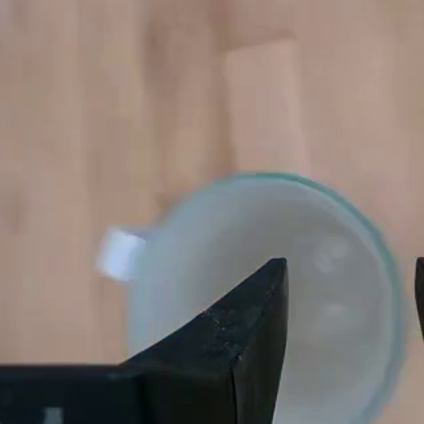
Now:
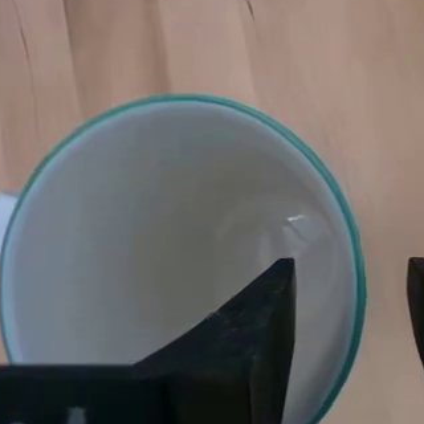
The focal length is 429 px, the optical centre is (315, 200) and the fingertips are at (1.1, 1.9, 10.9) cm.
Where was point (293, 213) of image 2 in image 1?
[335, 254]
